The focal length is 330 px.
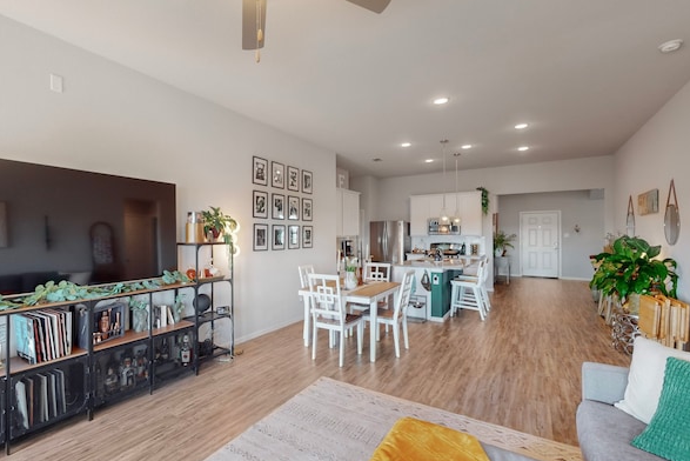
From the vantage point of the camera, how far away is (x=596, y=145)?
593 cm

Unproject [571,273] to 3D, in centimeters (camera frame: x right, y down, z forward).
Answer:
(665, 126, 978)

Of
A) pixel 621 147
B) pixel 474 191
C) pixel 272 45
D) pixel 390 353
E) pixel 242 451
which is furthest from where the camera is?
pixel 474 191

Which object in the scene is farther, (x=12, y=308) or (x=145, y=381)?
(x=145, y=381)

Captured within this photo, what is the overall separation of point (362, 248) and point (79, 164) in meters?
6.49

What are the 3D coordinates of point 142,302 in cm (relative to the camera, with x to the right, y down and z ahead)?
(-185, 66, 293)

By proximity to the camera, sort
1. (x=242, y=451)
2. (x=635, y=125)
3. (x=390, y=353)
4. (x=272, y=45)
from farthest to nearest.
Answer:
(x=635, y=125), (x=390, y=353), (x=272, y=45), (x=242, y=451)

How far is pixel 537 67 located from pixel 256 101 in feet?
9.56

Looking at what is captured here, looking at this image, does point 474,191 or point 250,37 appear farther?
point 474,191

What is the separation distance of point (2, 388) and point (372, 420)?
2.38 metres

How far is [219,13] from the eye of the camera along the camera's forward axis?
2.29m

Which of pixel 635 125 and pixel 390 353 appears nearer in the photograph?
pixel 390 353

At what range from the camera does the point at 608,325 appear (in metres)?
4.95

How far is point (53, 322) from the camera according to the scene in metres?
2.26

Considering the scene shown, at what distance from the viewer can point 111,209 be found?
8.90ft

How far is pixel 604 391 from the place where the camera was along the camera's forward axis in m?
1.89

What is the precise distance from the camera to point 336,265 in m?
6.26

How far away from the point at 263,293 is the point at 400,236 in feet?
15.1

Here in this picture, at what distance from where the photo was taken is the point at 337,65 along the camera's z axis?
301cm

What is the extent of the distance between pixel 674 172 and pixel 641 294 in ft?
4.75

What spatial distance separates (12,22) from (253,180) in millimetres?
2525

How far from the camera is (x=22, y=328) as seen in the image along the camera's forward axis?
2212 mm

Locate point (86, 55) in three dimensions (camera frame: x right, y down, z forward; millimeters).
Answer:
(-2221, -1498, 2754)
